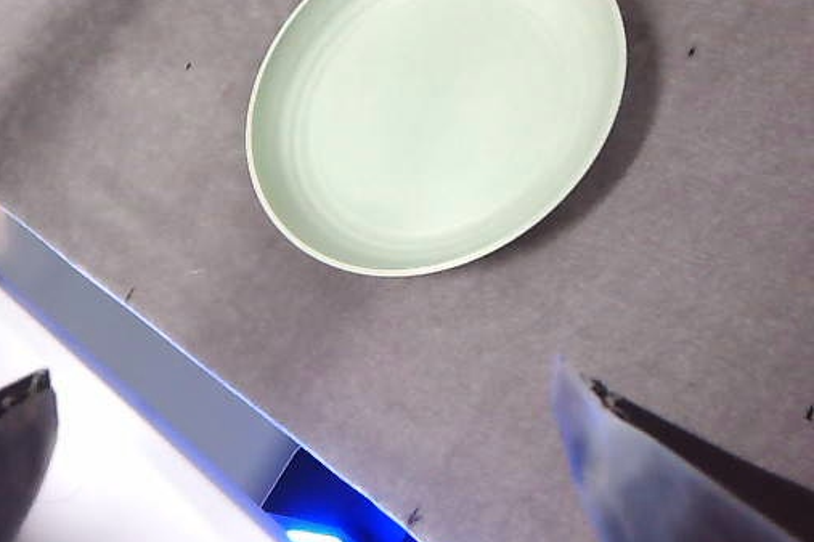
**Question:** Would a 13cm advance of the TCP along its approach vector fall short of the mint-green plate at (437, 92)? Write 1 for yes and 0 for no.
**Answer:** 1

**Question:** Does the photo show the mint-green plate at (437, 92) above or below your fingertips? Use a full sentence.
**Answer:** The mint-green plate at (437, 92) appears above the fingertips in the photo.

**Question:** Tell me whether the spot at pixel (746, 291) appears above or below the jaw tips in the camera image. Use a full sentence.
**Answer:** In the camera image, the spot at pixel (746, 291) is above the jaw tips.

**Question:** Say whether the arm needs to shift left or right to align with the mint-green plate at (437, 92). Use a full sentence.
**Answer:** Measured against the claw, the mint-green plate at (437, 92) lies right.

